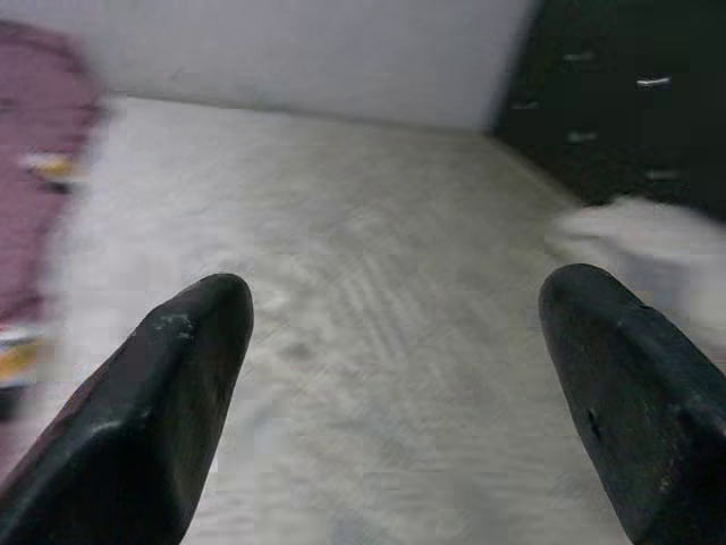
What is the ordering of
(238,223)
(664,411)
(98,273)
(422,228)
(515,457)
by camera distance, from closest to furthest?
(664,411) < (515,457) < (98,273) < (238,223) < (422,228)

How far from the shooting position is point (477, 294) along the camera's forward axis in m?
0.804

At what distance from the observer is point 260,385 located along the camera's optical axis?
54.5 cm

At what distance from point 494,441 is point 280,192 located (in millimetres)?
642

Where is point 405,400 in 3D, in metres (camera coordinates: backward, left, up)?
(-0.572, -0.048, -0.159)

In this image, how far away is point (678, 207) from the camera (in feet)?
3.388

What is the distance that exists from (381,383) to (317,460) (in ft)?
0.457

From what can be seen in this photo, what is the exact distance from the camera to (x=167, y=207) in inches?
32.45

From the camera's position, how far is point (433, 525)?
450 millimetres

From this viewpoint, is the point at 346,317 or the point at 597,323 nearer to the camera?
the point at 597,323

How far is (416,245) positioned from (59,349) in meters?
0.600

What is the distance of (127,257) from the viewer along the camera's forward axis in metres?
0.685

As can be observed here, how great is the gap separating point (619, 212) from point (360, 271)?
561 mm

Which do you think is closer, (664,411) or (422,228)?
(664,411)

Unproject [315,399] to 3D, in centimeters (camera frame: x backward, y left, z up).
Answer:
(-54.6, 6.1, -15.0)

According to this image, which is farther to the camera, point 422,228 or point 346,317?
point 422,228

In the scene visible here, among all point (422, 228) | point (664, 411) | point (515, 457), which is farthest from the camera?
point (422, 228)

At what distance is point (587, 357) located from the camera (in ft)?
0.271

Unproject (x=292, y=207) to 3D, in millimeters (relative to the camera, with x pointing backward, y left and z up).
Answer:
(-913, 148, 129)

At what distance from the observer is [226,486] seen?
43.9 cm

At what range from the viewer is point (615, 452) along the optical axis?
7.5 centimetres

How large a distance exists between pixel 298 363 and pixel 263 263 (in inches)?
8.65

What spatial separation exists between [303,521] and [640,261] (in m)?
0.726
